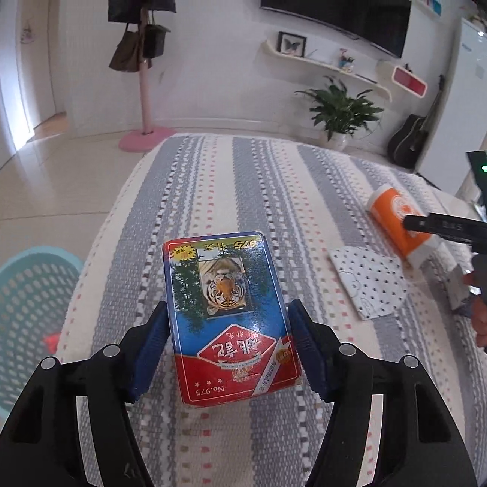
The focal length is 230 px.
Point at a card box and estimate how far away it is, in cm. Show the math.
Location: (231, 318)
Opposite edges: (170, 327), (284, 305)
Apparent size = sqrt((284 - 170)**2 + (327 - 305)**2) = 116 px
Actual size ~ 5.8 cm
Distance from the camera = focal length * actual size / apparent size = 230 * 5.8 / 116 = 11.5 cm
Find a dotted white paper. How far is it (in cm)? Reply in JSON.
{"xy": [369, 281], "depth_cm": 21.0}
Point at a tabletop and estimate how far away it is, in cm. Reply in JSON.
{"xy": [268, 180], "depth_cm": 31.8}
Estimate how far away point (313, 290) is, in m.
0.205
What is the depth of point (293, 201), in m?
0.290
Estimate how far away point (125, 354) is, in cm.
7.5
